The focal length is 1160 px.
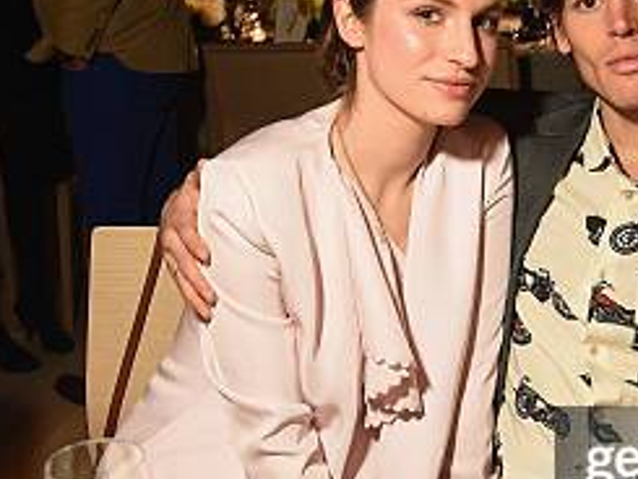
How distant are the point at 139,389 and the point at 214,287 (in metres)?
0.40

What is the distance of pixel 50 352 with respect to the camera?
164 inches

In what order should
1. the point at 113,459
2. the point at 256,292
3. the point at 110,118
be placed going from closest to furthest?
the point at 113,459 < the point at 256,292 < the point at 110,118

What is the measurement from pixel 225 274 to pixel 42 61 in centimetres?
237

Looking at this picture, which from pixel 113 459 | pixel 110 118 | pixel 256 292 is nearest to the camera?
pixel 113 459

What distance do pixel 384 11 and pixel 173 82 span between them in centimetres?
225

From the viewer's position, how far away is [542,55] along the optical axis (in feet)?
12.9

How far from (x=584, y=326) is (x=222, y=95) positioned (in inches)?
99.0

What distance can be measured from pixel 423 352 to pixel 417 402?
0.08 m

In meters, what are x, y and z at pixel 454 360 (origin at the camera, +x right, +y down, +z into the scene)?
(0.21, 0.19, 1.77)

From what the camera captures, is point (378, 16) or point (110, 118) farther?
point (110, 118)

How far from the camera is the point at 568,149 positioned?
1845mm

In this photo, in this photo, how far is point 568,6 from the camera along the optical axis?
1755 mm

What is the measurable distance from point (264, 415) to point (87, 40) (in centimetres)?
224

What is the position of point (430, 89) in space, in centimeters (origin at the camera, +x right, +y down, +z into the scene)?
(16, -22, 170)

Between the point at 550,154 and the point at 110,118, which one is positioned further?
the point at 110,118

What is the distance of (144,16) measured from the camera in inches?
146

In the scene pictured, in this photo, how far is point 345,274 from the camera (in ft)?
5.74

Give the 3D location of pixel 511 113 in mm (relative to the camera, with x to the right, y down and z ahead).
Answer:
(328, -214, 1970)

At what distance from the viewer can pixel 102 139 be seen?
3847 mm

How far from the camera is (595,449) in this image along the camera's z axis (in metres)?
1.79

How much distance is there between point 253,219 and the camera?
1.72 m
